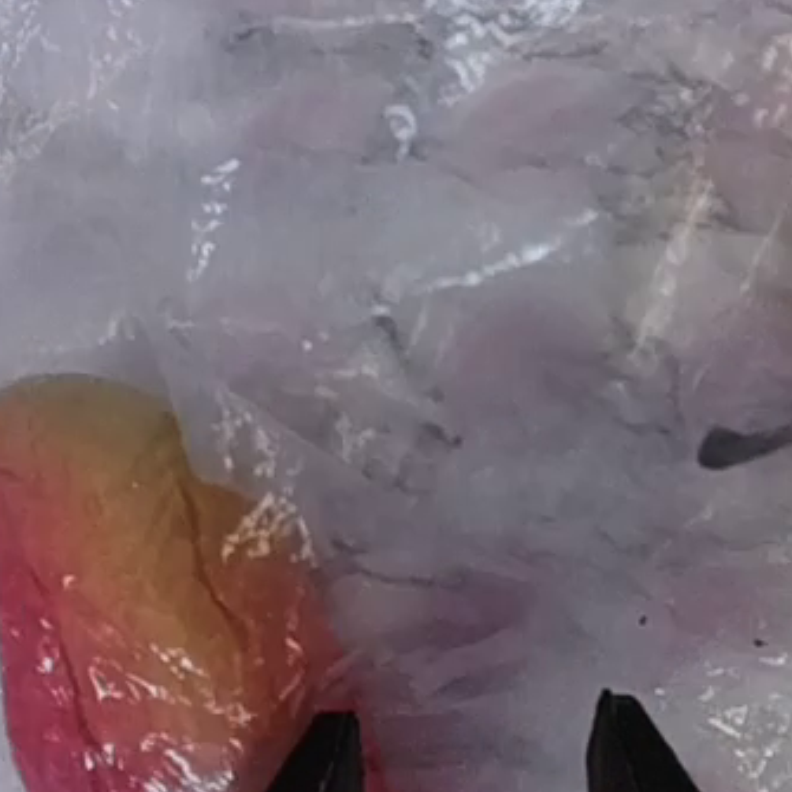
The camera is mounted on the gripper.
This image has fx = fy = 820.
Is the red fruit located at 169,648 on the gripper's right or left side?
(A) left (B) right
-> A
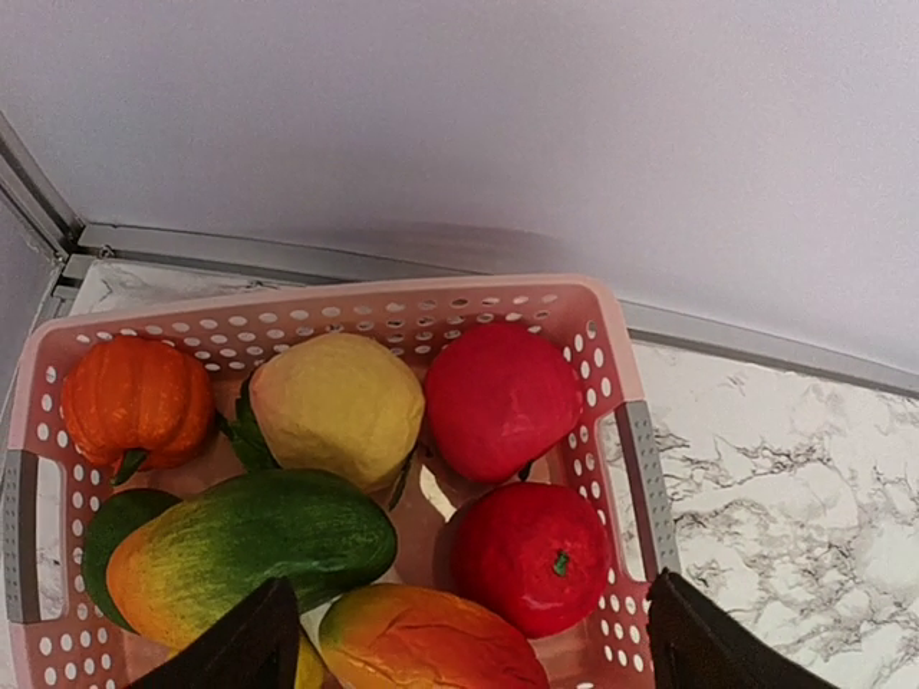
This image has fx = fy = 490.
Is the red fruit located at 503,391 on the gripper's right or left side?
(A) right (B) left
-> A
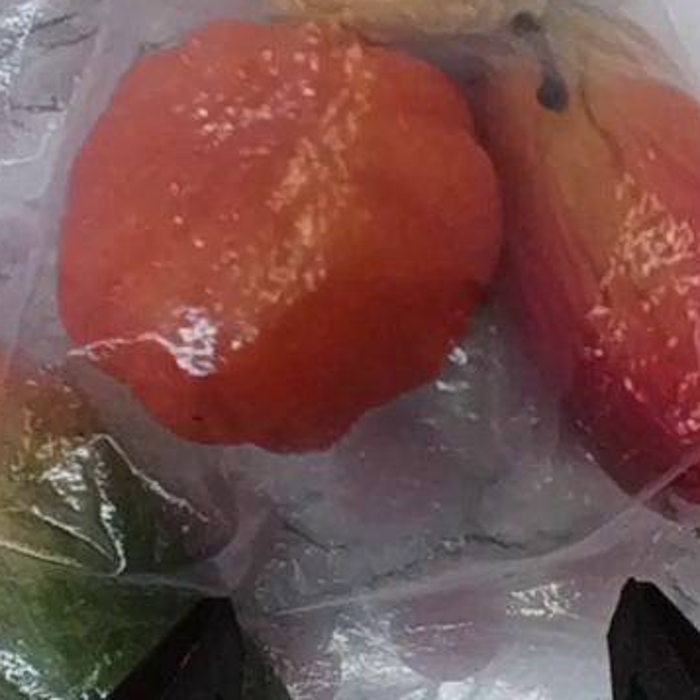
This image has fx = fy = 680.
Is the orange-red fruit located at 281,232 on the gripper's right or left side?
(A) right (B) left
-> B
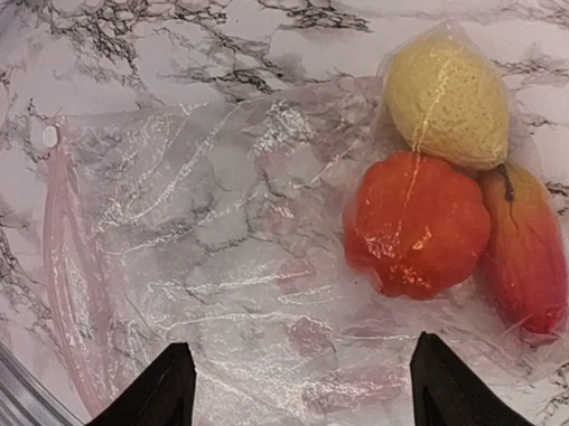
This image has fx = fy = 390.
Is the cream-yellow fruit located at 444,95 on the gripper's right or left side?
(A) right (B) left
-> A
